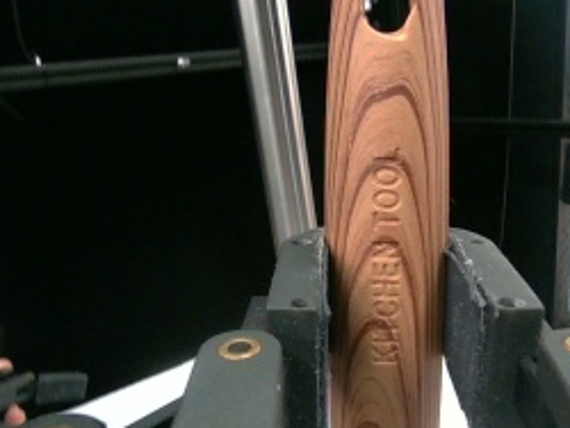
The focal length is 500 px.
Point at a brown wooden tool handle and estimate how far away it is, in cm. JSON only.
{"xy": [386, 119], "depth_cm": 8.9}
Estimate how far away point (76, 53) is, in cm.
99.6
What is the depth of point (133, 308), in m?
1.212
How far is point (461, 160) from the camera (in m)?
1.446
